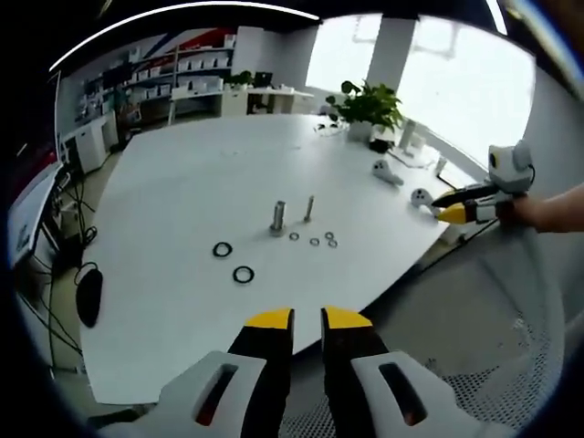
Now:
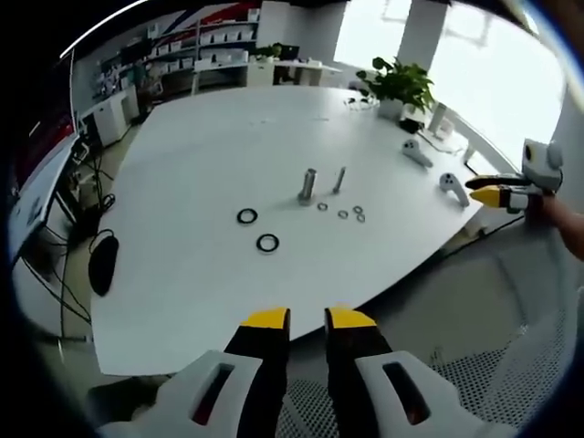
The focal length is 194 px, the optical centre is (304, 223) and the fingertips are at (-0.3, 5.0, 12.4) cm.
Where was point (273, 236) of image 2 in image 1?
[248, 268]
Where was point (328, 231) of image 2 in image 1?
[300, 259]
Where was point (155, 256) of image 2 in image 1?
[138, 290]
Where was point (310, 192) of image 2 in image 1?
[281, 223]
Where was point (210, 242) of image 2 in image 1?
[188, 275]
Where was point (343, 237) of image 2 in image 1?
[315, 263]
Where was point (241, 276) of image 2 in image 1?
[220, 307]
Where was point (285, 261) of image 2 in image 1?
[261, 291]
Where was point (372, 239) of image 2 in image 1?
[344, 263]
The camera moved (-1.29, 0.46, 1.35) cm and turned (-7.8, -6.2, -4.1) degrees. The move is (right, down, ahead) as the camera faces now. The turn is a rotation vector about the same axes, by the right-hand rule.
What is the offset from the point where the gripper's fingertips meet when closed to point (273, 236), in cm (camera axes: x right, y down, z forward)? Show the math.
Match in image 1: (248, 268)
Lens distortion: small
Corrected for the turn = (248, 268) rotated by (7.8, 6.2, 4.1) degrees = (269, 237)
Parallax in x = 269 − 273 = -4 px, too small to triangulate
Depth by eye ≈ 30.1 cm
Right of the camera = (x − centre x) × depth / focal length = (273 − 304) × 30.1 / 194 = -4.8 cm
Down from the camera = (y − centre y) × depth / focal length = (236 − 223) × 30.1 / 194 = 2.0 cm
Offset = (right, down, depth) − fingertips = (-4.8, 2.0, 30.1) − (-0.3, 5.0, 12.4) = (-4.5, -3.0, 17.7) cm
Between the fingers? no
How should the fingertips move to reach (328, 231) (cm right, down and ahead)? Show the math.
Match in image 1: (300, 259)
Lens distortion: small
Corrected for the turn = (300, 259) rotated by (7.8, 6.2, 4.1) degrees = (319, 233)
Parallax in x = 319 − 328 = -9 px, too small to triangulate
Depth by eye ≈ 32.4 cm
Right of the camera = (x − centre x) × depth / focal length = (328 − 304) × 32.4 / 194 = 4.0 cm
Down from the camera = (y − centre y) × depth / focal length = (231 − 223) × 32.4 / 194 = 1.3 cm
Offset = (right, down, depth) − fingertips = (4.0, 1.3, 32.4) − (-0.3, 5.0, 12.4) = (4.3, -3.7, 20.0) cm
Between the fingers? no
